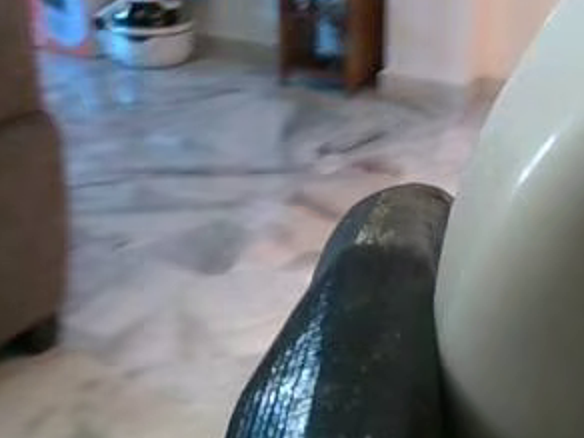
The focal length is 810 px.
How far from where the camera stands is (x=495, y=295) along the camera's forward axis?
5.7 cm

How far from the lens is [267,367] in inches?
2.52

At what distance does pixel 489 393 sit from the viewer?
0.059m

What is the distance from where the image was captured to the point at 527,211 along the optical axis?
0.055m

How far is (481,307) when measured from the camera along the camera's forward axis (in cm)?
5.8

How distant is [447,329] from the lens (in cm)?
6.1

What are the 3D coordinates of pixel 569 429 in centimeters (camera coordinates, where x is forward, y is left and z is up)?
(5.8, -2.0, -1.5)

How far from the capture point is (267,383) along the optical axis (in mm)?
62

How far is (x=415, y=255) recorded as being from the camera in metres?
0.069

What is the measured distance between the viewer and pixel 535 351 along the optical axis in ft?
0.184
